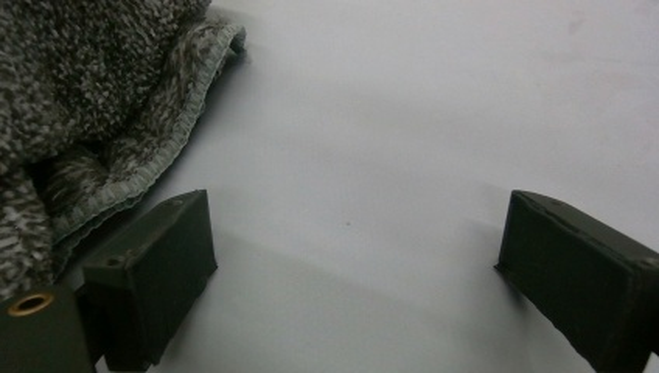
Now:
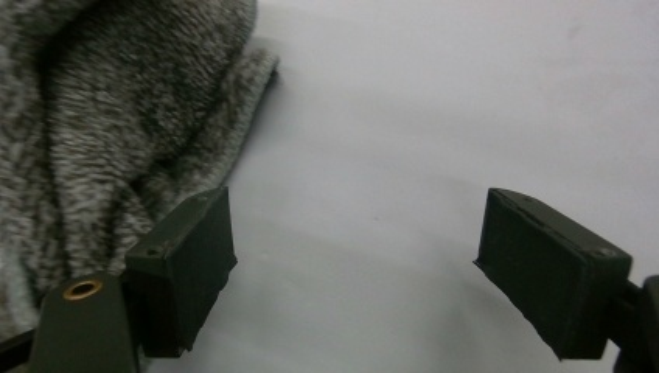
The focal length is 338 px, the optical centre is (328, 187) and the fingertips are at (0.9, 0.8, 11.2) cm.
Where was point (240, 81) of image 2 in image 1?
[192, 52]
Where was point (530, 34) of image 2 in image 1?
[528, 27]
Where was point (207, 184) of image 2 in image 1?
[144, 173]
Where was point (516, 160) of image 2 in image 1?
[514, 162]
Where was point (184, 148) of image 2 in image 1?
[119, 129]
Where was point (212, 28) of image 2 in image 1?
out of view
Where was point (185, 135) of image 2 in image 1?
[121, 113]
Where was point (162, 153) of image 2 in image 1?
[88, 132]
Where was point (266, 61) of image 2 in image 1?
[226, 30]
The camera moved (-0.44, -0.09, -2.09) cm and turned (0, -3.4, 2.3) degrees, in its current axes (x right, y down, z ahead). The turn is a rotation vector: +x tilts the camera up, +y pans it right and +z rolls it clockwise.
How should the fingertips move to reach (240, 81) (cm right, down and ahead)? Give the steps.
Match in image 1: (192, 52)
Lens distortion: small
Corrected for the turn = (192, 52) rotated by (0, 3.4, -2.3) degrees = (210, 60)
Parallax in x = 210 − 240 = -30 px
Pixels from centre = 210 − 328 = -118 px
Depth = (focal length × move right − pixels from centre × move ahead) / parallax = (338 × (-0.44) − (-118) × (-2.09)) / (-30) = (-148.72 − 246.62) / (-30) = -395.34 / (-30) = 13.2 cm
Right of the camera = (x − centre x) × depth / focal length = (240 − 328) × 13.2 / 338 = -3.4 cm
Down from the camera = (y − centre y) × depth / focal length = (81 − 187) × 13.2 / 338 = -4.1 cm
Offset = (right, down, depth) − fingertips = (-3.4, -4.1, 13.2) − (0.9, 0.8, 11.2) = (-4.3, -4.9, 2.0) cm
Between the fingers? no
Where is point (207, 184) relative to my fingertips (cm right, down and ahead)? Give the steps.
Match in image 1: (144, 173)
Lens distortion: small
Corrected for the turn = (144, 173) rotated by (0, 3.4, -2.3) degrees = (169, 180)
Parallax in x = 169 − 207 = -38 px
Pixels from centre = 169 − 328 = -159 px
Depth = (focal length × move right − pixels from centre × move ahead) / parallax = (338 × (-0.44) − (-159) × (-2.09)) / (-38) = (-148.72 − 332.31) / (-38) = -481.03 / (-38) = 12.7 cm
Right of the camera = (x − centre x) × depth / focal length = (207 − 328) × 12.7 / 338 = -4.5 cm
Down from the camera = (y − centre y) × depth / focal length = (184 − 187) × 12.7 / 338 = -0.1 cm
Offset = (right, down, depth) − fingertips = (-4.5, -0.1, 12.7) − (0.9, 0.8, 11.2) = (-5.4, -0.9, 1.5) cm
Between the fingers? no
